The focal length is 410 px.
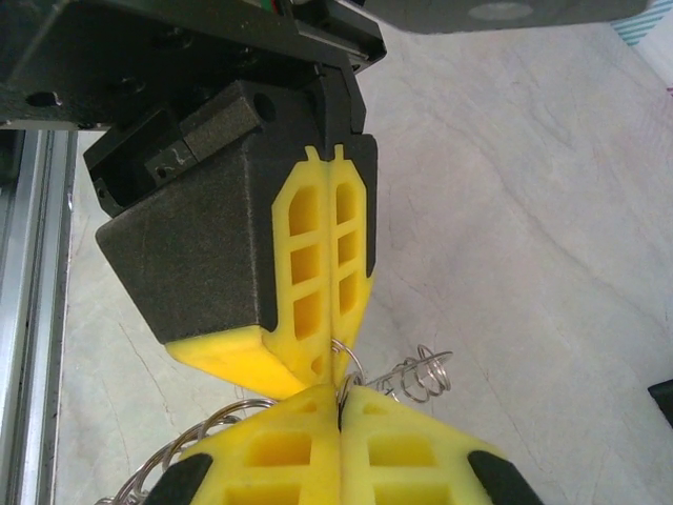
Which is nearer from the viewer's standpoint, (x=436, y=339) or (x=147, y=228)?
(x=147, y=228)

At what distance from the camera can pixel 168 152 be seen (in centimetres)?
8.9

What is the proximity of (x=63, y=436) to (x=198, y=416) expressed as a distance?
6.5cm

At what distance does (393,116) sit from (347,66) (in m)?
0.31

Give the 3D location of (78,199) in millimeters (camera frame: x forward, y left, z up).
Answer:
(272, 168, 36)

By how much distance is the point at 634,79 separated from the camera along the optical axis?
0.55m

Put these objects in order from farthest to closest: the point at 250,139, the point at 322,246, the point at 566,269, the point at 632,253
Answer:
the point at 632,253, the point at 566,269, the point at 322,246, the point at 250,139

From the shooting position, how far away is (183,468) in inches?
2.38

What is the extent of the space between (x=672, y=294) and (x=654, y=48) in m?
0.42

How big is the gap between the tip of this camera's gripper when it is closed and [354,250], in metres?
0.04

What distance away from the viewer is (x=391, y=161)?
362mm

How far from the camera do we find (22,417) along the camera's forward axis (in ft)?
0.68

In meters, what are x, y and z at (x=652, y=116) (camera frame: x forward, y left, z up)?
(0.514, -0.403, 0.173)

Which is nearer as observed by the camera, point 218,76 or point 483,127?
point 218,76

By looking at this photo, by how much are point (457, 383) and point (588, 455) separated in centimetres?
9.6

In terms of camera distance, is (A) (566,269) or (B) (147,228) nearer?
(B) (147,228)

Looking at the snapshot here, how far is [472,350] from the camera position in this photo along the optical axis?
28.6 cm

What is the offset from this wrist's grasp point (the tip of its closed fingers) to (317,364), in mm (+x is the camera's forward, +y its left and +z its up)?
(6, 5, 9)

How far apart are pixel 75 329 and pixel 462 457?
237mm

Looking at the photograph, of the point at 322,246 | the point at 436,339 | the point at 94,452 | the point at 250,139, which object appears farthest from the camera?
the point at 436,339

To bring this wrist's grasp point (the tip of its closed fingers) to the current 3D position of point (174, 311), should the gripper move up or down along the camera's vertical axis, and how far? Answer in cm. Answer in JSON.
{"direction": "up", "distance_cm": 2.2}

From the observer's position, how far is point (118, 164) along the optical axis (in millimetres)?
103

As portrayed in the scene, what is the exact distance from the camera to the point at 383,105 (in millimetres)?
398

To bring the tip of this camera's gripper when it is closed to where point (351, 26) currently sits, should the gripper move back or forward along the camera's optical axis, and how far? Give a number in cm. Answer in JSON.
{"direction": "forward", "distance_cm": 2.3}

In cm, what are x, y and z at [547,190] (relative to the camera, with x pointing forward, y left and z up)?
(39.2, -20.6, 6.0)

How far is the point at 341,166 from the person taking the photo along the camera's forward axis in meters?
0.10

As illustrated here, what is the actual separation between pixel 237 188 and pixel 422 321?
23.6cm
